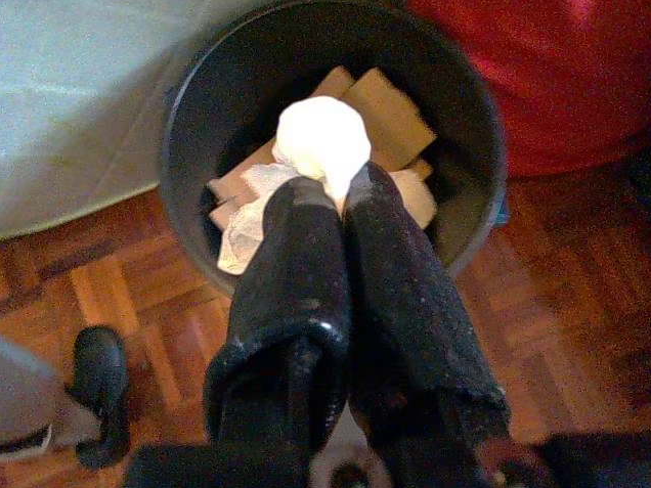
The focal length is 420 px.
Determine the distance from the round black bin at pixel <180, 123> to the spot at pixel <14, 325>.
470 millimetres
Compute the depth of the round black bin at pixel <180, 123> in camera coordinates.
360 millimetres
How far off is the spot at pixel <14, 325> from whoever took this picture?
604 millimetres
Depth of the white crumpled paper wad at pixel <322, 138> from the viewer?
88 millimetres
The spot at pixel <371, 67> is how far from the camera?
423 millimetres
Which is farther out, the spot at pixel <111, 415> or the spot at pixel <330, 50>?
the spot at pixel <111, 415>
